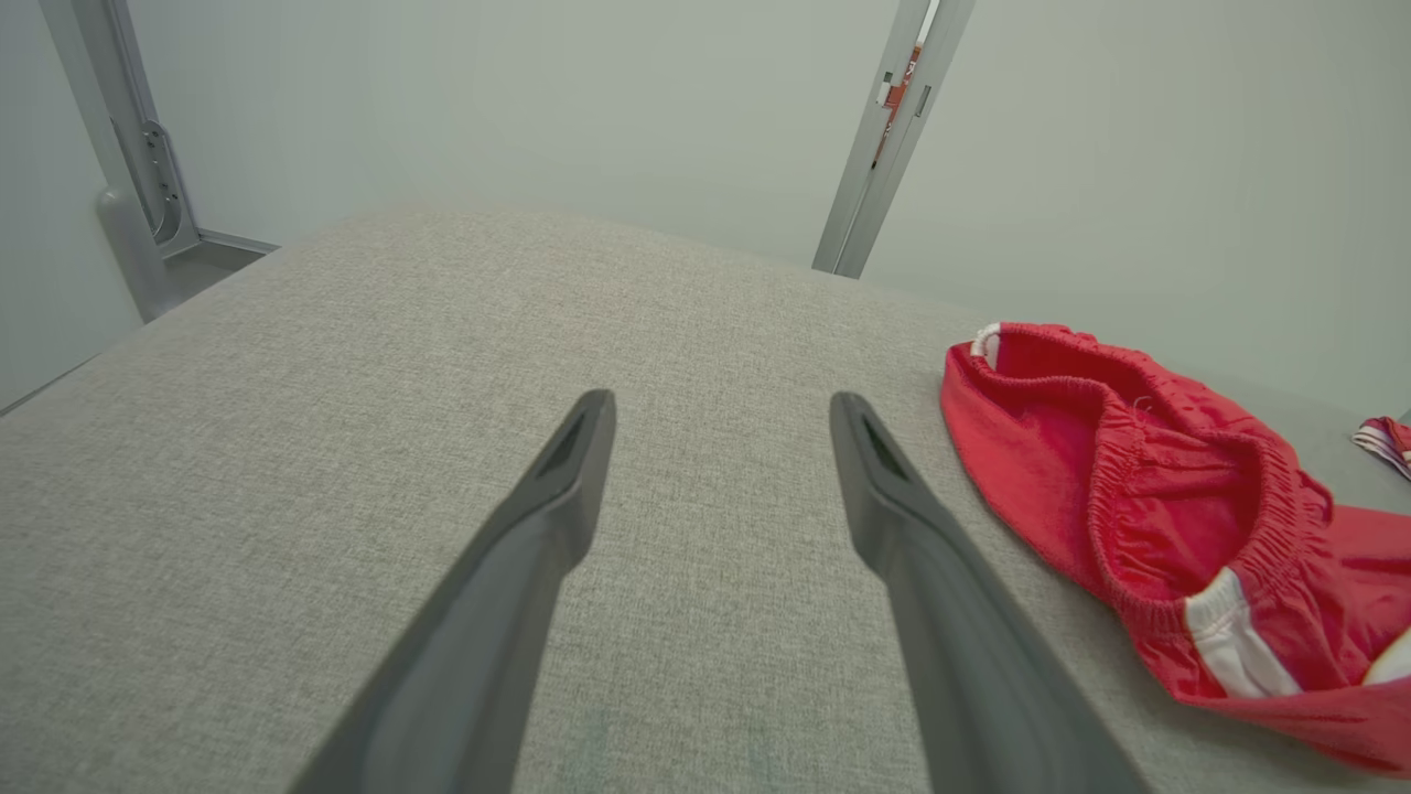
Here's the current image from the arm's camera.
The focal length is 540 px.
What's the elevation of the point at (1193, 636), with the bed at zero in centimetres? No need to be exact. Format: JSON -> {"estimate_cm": 3}
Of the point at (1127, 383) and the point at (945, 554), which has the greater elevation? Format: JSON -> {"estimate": "point at (945, 554)"}
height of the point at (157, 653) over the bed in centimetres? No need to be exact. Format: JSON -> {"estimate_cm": 0}
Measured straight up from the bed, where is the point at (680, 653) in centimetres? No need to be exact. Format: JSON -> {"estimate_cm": 0}
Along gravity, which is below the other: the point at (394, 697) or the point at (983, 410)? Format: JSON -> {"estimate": "point at (983, 410)"}
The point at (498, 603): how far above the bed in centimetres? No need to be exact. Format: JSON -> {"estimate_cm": 11}
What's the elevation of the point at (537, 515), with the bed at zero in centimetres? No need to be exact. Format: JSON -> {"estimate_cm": 11}
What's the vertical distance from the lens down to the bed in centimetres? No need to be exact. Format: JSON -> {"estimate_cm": 18}
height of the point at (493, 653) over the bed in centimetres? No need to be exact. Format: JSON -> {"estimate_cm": 11}
